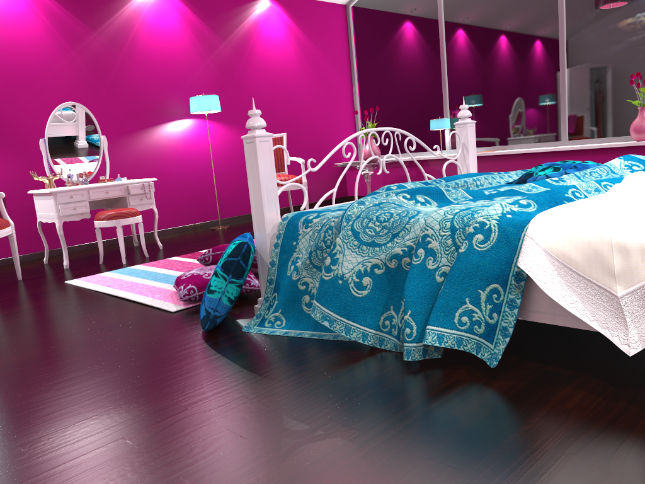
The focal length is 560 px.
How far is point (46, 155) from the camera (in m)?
4.47
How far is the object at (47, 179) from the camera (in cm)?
439.0
